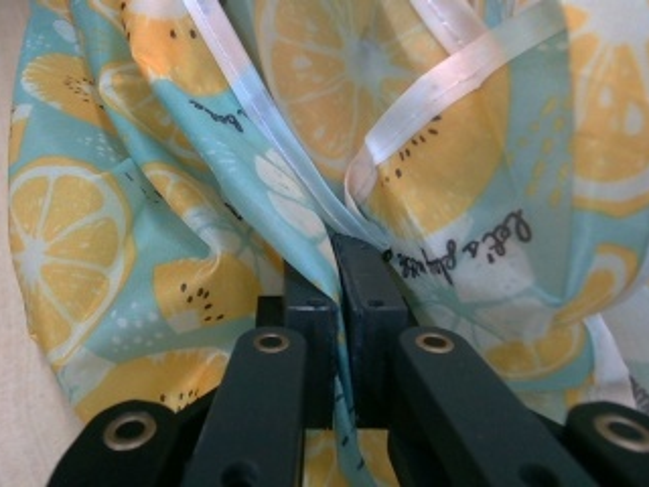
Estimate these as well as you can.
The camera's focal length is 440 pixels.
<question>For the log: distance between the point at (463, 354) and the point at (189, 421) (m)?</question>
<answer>0.041</answer>
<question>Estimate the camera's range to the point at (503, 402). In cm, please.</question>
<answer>5.8</answer>
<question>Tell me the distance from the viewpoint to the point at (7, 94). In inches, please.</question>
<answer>6.6</answer>
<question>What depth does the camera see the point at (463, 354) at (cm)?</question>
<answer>6.9</answer>
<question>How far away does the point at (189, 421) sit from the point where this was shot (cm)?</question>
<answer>5.9</answer>
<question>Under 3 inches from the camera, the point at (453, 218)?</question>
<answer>nope</answer>
